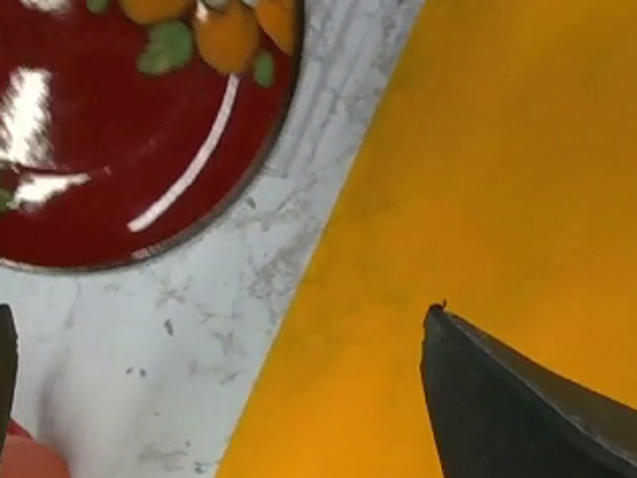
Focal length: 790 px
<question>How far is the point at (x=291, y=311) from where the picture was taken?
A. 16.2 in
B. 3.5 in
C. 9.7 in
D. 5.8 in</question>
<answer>A. 16.2 in</answer>
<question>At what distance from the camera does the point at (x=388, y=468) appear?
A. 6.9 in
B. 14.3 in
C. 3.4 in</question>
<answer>B. 14.3 in</answer>
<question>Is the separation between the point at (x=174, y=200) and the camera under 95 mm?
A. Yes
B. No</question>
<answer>B. No</answer>
